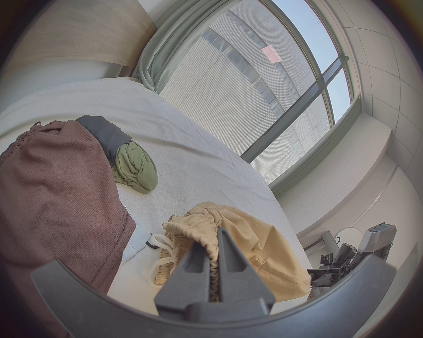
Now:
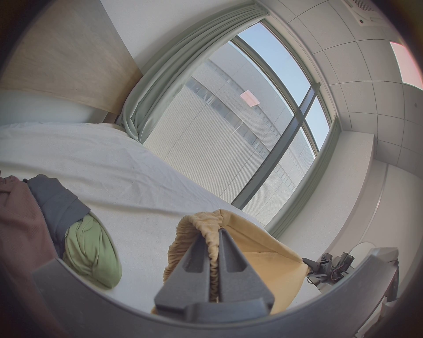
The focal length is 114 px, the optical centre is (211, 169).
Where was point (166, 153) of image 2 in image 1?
[181, 103]
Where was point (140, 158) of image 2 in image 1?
[159, 106]
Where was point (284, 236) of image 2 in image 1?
[285, 197]
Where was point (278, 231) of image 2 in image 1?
[279, 191]
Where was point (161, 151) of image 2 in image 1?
[177, 101]
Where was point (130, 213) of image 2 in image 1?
[160, 145]
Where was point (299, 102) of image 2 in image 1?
[323, 69]
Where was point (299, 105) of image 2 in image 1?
[322, 72]
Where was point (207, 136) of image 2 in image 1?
[223, 87]
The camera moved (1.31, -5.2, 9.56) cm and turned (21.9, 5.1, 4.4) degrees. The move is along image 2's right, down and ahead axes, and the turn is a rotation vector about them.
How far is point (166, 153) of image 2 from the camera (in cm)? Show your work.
Match in image 1: (181, 103)
Lens distortion: too large to triangulate
Depth by eye ~ 107.9 cm
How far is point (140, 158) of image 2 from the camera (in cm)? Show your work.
Match in image 1: (159, 106)
Lens distortion: too large to triangulate
Depth by eye ~ 64.4 cm
